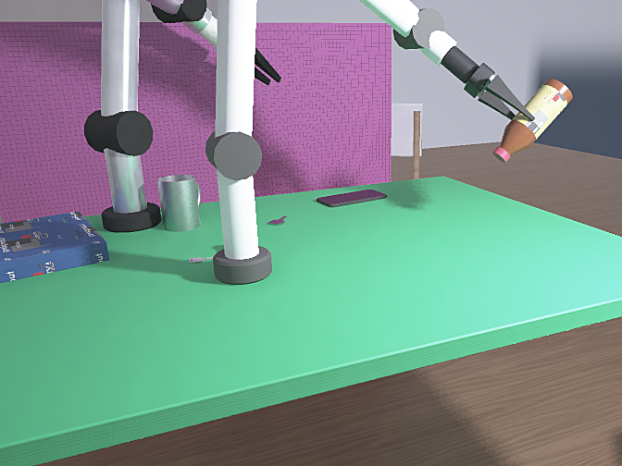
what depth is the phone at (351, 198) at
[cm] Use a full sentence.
Looking through the camera, the phone at (351, 198) is about 124.3 cm away.
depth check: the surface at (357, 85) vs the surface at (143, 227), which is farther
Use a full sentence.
Checking the surface at (357, 85) against the surface at (143, 227), the farther from the camera turns out to be the surface at (357, 85).
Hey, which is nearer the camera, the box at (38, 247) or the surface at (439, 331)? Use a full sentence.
The box at (38, 247) and the surface at (439, 331) differ in depth, and the closer of them is the surface at (439, 331).
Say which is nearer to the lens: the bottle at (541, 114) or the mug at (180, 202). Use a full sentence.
Between the bottle at (541, 114) and the mug at (180, 202), the one closer to the camera is the bottle.
